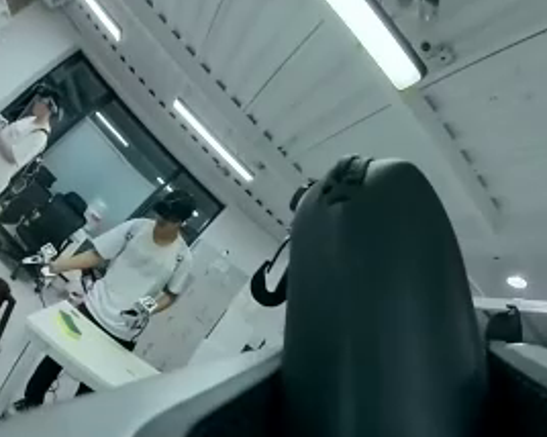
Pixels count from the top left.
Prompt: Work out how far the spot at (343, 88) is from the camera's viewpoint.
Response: 213.7 cm.

